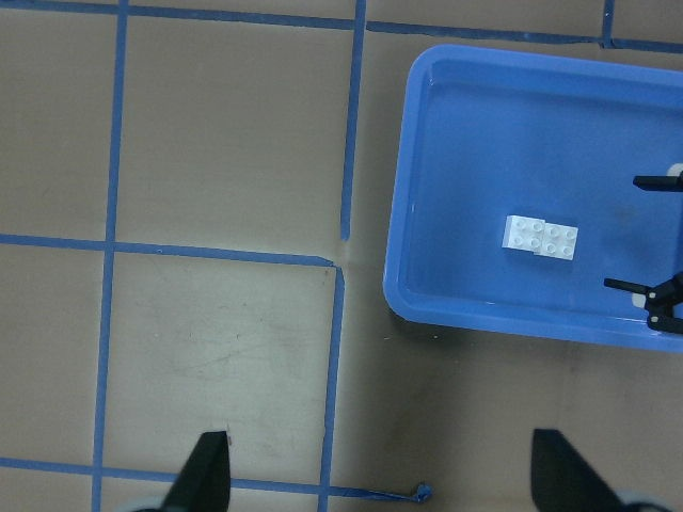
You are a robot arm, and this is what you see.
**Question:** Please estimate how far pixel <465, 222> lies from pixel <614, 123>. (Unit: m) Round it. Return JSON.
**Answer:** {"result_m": 0.18}

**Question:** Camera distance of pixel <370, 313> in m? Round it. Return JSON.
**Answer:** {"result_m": 0.51}

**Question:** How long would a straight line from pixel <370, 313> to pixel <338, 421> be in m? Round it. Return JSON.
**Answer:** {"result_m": 0.12}

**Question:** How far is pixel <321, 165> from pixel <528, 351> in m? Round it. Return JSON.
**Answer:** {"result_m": 0.29}

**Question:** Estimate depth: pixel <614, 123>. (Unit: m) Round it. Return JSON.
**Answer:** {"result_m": 0.50}

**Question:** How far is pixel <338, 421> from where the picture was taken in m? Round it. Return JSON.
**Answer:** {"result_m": 0.52}

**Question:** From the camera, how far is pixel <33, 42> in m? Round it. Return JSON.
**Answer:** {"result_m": 0.51}

